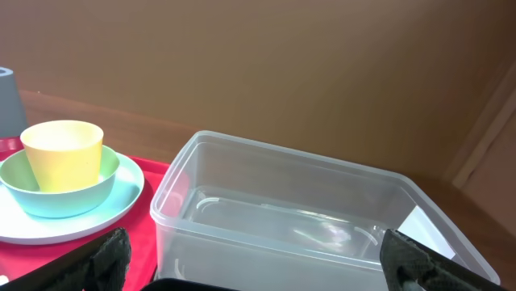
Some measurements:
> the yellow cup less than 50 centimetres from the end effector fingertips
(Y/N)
Y
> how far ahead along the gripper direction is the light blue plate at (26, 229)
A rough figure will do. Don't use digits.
fourteen centimetres
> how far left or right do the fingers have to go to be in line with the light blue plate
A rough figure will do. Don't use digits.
left by twenty-four centimetres
